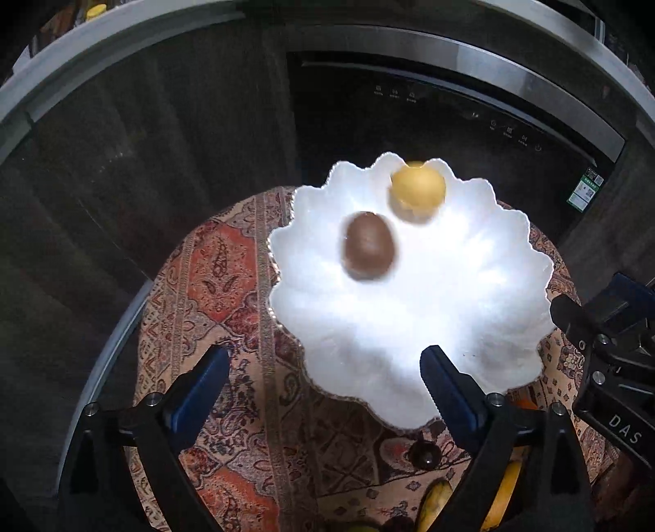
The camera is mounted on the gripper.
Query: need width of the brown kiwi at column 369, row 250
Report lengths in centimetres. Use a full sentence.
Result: From the image, the width of the brown kiwi at column 369, row 250 is estimated at 5.3 cm.
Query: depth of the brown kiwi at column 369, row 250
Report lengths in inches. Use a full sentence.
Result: The brown kiwi at column 369, row 250 has a depth from the camera of 9.1 in.
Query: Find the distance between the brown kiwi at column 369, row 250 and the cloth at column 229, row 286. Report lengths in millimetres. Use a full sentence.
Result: The segment joining the brown kiwi at column 369, row 250 and the cloth at column 229, row 286 has a length of 158 mm.
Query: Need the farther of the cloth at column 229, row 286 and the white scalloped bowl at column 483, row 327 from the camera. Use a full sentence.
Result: Of the cloth at column 229, row 286 and the white scalloped bowl at column 483, row 327, the more remote from the camera is the cloth.
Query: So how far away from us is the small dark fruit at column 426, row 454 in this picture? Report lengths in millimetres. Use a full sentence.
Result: Measured from the camera, the small dark fruit at column 426, row 454 is 159 mm away.
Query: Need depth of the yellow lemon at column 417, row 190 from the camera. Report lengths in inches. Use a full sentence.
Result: The camera is separated from the yellow lemon at column 417, row 190 by 9.5 in.
